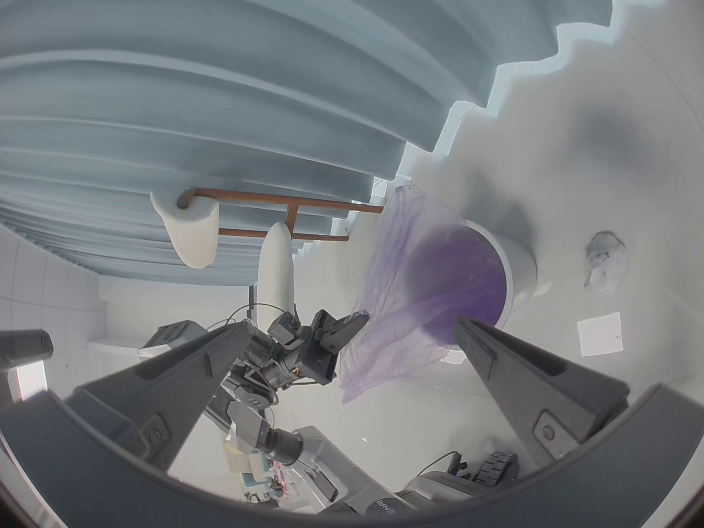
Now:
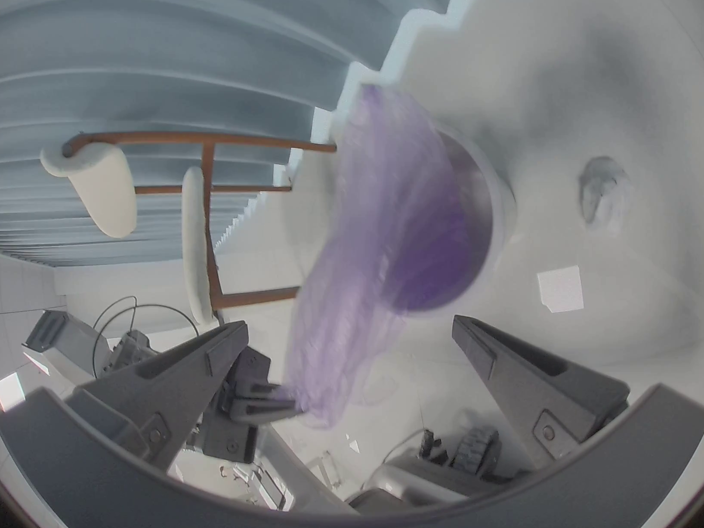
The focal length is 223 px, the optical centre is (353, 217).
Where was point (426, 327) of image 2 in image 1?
[457, 365]
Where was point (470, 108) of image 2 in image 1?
[503, 189]
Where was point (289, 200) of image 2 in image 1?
[344, 248]
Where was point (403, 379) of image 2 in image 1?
[438, 412]
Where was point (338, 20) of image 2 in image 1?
[400, 116]
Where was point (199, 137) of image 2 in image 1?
[284, 199]
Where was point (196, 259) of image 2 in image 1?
[281, 298]
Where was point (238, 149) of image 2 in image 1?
[307, 204]
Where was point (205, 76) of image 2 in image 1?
[294, 152]
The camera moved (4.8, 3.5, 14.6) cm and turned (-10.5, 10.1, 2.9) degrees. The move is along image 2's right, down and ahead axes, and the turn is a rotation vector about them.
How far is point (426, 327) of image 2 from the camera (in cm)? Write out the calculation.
Same point in image 1: (457, 365)
Lens distortion: too large to triangulate
Depth ≈ 49.5 cm
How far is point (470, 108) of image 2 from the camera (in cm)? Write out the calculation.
Same point in image 1: (503, 189)
Lens distortion: too large to triangulate
Depth ≈ 39.0 cm
